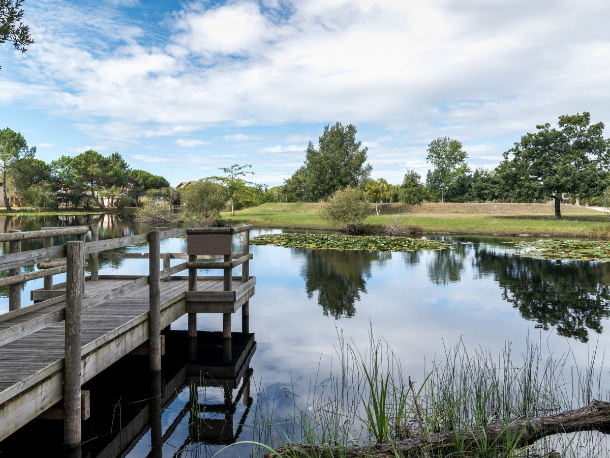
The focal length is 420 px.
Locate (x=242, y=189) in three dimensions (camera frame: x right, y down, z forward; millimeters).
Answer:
(-8495, -5378, 57418)

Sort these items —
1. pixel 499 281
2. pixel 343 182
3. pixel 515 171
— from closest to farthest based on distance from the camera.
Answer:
pixel 499 281 < pixel 515 171 < pixel 343 182

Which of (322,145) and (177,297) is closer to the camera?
(177,297)

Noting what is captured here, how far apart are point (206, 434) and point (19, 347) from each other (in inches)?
91.9

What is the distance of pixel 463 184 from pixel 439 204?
44.7 ft

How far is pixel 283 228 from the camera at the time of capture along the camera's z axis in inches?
1561

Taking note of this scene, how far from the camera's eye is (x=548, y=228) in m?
32.3

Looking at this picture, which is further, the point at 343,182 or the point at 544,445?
the point at 343,182

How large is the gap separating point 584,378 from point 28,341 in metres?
7.81

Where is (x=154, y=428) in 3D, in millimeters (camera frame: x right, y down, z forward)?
(-1877, 2479, 5238)

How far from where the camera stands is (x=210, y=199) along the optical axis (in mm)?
38043

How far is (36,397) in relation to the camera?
12.8ft

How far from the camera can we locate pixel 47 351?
15.2 ft

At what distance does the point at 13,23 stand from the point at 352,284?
11.5 m

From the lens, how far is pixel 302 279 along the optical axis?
1569 centimetres

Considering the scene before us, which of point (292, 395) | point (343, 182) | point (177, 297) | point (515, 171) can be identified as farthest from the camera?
point (343, 182)

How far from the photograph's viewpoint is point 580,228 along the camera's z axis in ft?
101

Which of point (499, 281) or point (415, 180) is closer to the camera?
point (499, 281)

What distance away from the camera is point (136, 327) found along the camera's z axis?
19.6ft

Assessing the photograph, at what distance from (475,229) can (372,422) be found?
33.8 meters

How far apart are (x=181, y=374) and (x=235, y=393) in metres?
1.23

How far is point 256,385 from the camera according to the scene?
6420mm

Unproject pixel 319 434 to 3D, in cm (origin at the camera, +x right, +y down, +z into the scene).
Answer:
(17, 235, 482)
